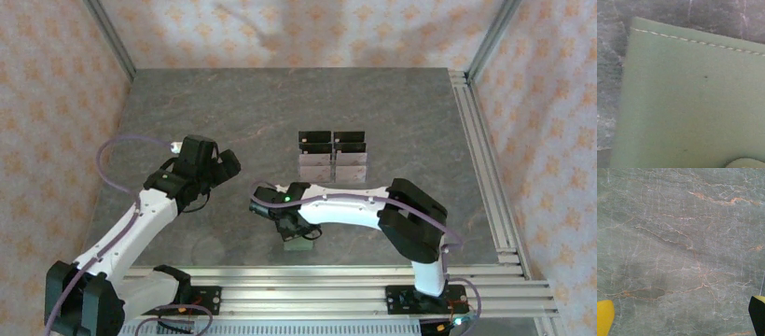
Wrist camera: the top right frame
From where the picture was taken, the card holder @ (720,106) is about 9.5 cm away.
Measured point to point, the card holder @ (720,106) and point (606,133) are 4.8 cm apart.
The distance from the camera to point (646,68) comes out to 9.4 cm.
